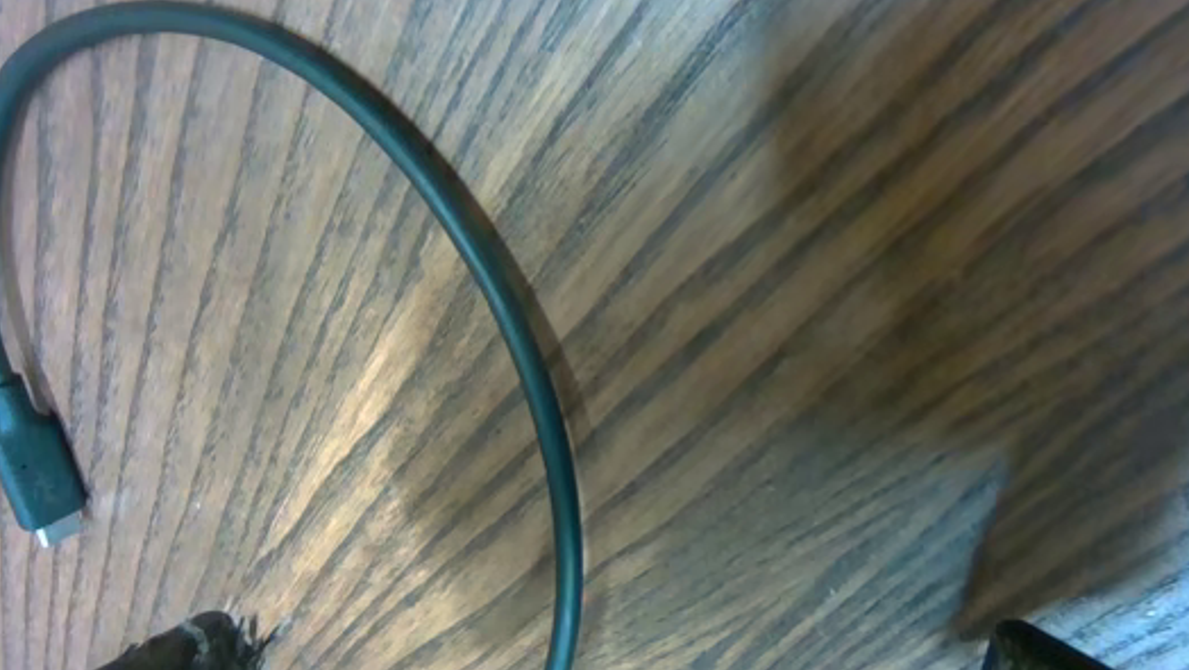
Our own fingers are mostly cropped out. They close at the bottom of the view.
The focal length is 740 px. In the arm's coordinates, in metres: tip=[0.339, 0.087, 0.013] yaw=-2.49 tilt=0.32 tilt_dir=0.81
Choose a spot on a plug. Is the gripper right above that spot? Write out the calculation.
Plug: at (32, 471)
Going straight down, the gripper lands at: (672, 546)
Offset right in the image ~ -0.138 m
Offset up in the image ~ -0.013 m (measured in the arm's xy plane; from this camera angle, the point appears above the landing spot)
Image right, in the arm's axes = (cos(yaw), sin(yaw)) = (cos(-2.49), sin(-2.49)) = (-0.795, -0.606)
Image up, in the arm's axes = (-sin(yaw), cos(yaw)) = (0.606, -0.795)
Move = offset right * image right + offset up * image up = -0.138 * (-0.795, -0.606) + (-0.013) * (0.606, -0.795) = (0.102, 0.094) m
New position = tip + move = (0.339, 0.087) + (0.102, 0.094) = (0.441, 0.181) m
Distance to move = sqrt(0.102**2 + 0.094**2) = 0.139 m
Lined up (within 0.02 m)? 0.139 >= 0.02, so no
